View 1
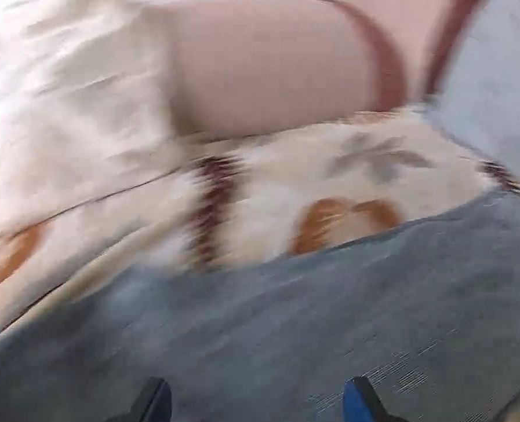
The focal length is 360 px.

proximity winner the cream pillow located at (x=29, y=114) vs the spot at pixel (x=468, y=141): The cream pillow located at (x=29, y=114).
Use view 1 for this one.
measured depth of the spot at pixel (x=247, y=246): 31.1 centimetres.
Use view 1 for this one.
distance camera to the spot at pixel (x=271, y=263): 29.0 centimetres.
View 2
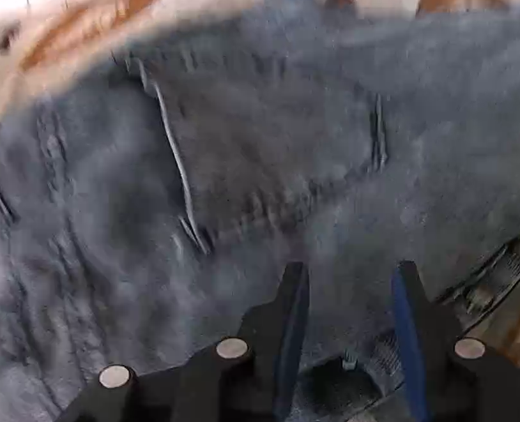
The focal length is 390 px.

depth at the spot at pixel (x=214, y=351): 8.1 centimetres.
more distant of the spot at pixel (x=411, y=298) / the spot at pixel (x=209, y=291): The spot at pixel (x=209, y=291).
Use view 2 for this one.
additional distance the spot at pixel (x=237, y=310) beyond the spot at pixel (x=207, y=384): 7.3 centimetres.
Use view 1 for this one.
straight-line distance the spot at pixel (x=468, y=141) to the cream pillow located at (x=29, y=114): 61.3 centimetres.
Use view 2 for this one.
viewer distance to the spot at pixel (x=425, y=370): 7.1 centimetres.
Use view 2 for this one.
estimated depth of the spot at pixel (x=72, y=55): 30.2 centimetres.
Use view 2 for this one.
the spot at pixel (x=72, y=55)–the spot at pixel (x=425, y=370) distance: 34.9 centimetres.
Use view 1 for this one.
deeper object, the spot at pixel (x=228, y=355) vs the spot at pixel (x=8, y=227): The spot at pixel (x=8, y=227).
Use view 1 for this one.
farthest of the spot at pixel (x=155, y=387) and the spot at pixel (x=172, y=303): The spot at pixel (x=172, y=303).
